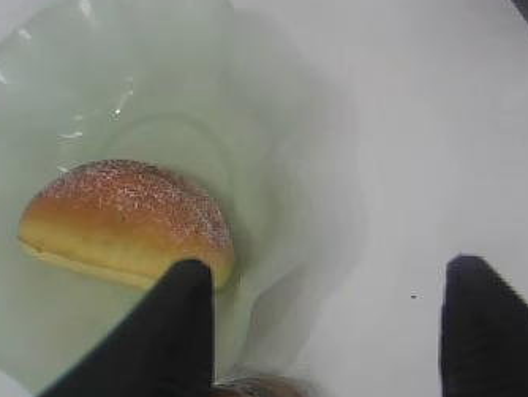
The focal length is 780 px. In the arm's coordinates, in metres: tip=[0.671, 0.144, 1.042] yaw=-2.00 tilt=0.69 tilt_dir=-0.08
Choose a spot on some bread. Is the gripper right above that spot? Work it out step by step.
Bread: at (117, 220)
Going straight down, the gripper lands at: (473, 324)
Gap right in the image ≈ -0.160 m
Gap up in the image ≈ 0.047 m
Image right, in the arm's axes = (cos(yaw), sin(yaw)) = (cos(-2.00), sin(-2.00)) = (-0.416, -0.909)
Image up, in the arm's axes = (-sin(yaw), cos(yaw)) = (0.909, -0.416)
Move = gap right * image right + gap up * image up = -0.160 * (-0.416, -0.909) + 0.047 * (0.909, -0.416) = (0.109, 0.126) m
Goal = tip + move = (0.671, 0.144) + (0.109, 0.126) = (0.780, 0.270) m
Length of the move = sqrt(0.109^2 + 0.126^2) = 0.167 m
Lined up (within 0.02 m)? 0.167 >= 0.02, so no
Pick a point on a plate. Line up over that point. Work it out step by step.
Plate: at (157, 75)
Going straight down, the gripper lands at: (473, 324)
Gap right in the image ≈ -0.170 m
Gap up in the image ≈ 0.137 m
Image right, in the arm's axes = (cos(yaw), sin(yaw)) = (cos(-2.00), sin(-2.00)) = (-0.416, -0.909)
Image up, in the arm's axes = (-sin(yaw), cos(yaw)) = (0.909, -0.416)
Move = gap right * image right + gap up * image up = -0.170 * (-0.416, -0.909) + 0.137 * (0.909, -0.416) = (0.195, 0.098) m
Goal = tip + move = (0.671, 0.144) + (0.195, 0.098) = (0.866, 0.242) m
Length of the move = sqrt(0.195^2 + 0.098^2) = 0.218 m
Lined up before moving (within 0.02 m)? 0.218 >= 0.02, so no
